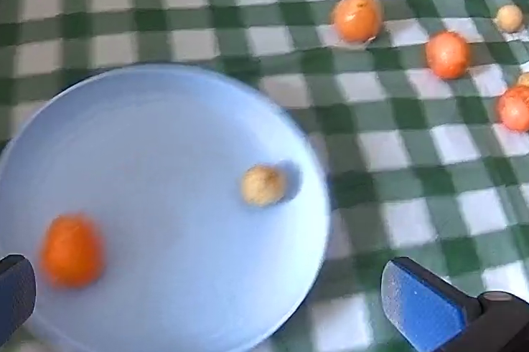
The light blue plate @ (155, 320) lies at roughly 0.274 metres from the camera.
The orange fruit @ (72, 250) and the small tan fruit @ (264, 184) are 0.115 metres apart.
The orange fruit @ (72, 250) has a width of 0.034 metres.
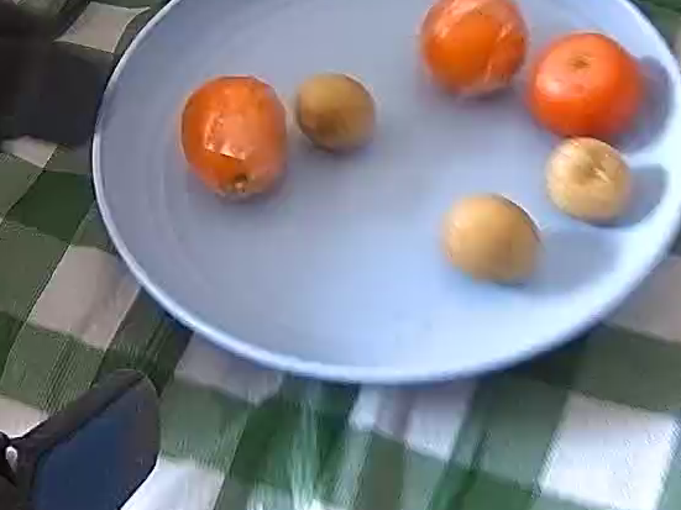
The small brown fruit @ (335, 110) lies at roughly 0.300 metres from the camera.
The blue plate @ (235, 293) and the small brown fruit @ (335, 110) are 0.069 metres apart.
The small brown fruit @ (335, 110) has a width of 0.026 metres.
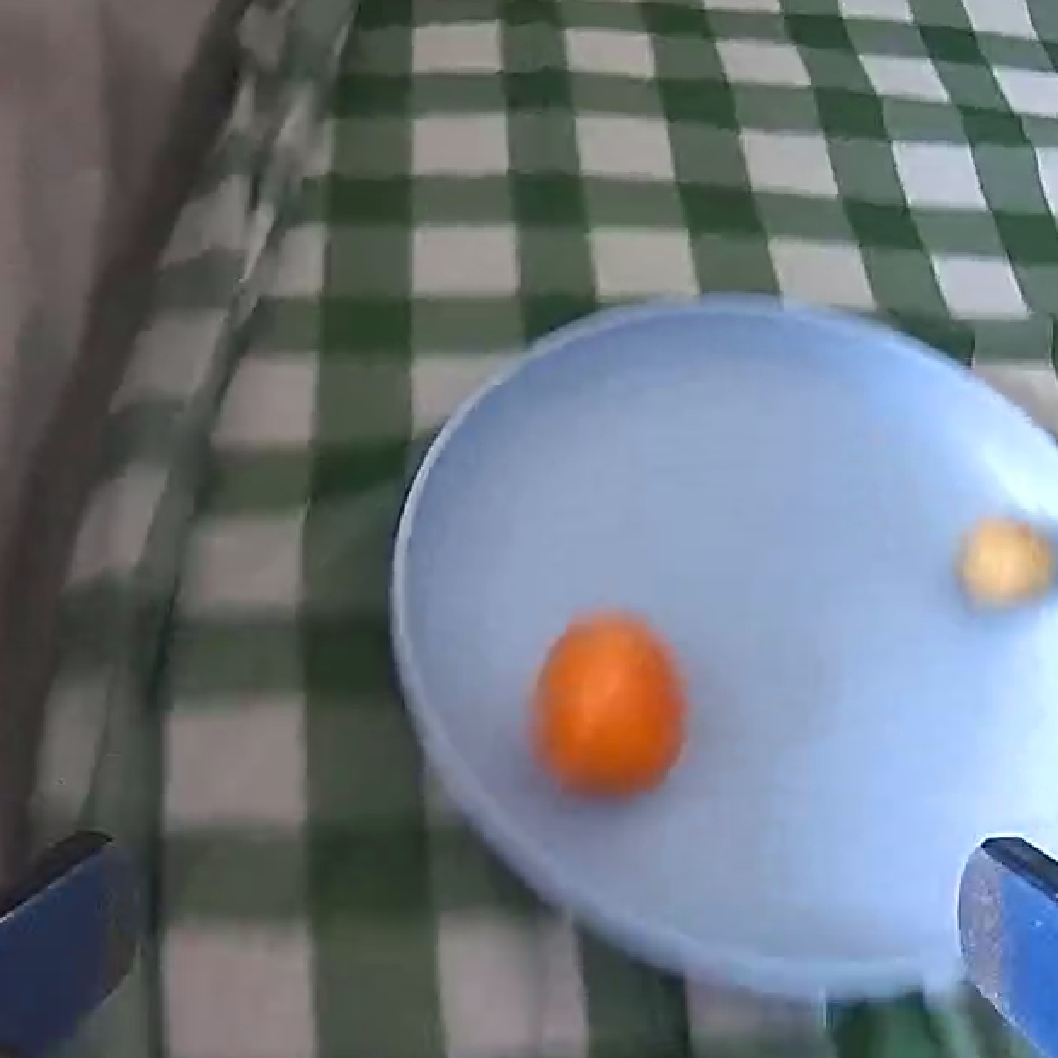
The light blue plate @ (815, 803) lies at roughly 0.290 metres from the camera.
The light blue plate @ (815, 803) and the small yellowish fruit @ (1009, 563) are 0.083 metres apart.
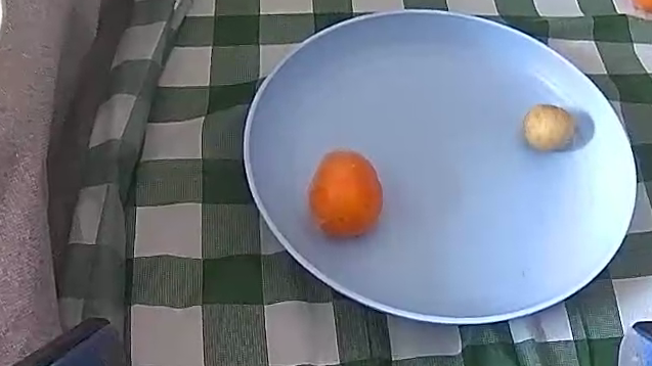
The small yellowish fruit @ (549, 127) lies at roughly 0.384 metres from the camera.
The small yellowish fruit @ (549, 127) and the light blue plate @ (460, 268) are 0.090 metres apart.
